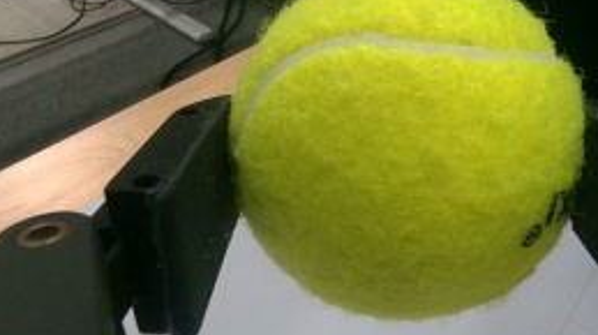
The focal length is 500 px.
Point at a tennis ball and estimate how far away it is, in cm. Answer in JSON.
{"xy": [407, 100], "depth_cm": 8.1}
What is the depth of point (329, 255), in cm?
9.3
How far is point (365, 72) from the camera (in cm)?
8.1
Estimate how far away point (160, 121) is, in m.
0.452
